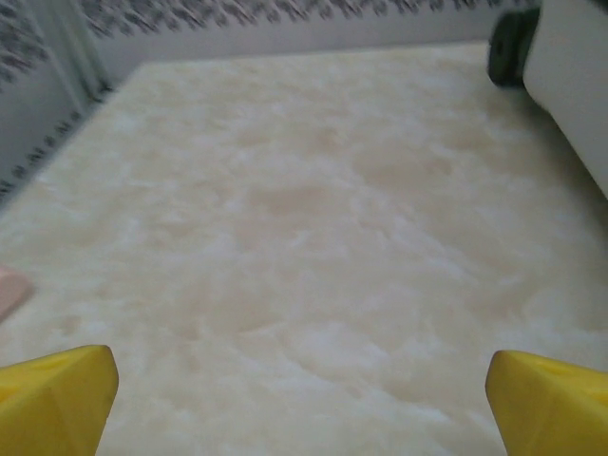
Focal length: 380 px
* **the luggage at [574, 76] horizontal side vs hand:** right
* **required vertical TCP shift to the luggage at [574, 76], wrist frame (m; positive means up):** 0.058
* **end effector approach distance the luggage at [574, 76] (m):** 0.171
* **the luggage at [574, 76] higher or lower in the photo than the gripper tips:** higher
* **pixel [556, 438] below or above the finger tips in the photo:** below
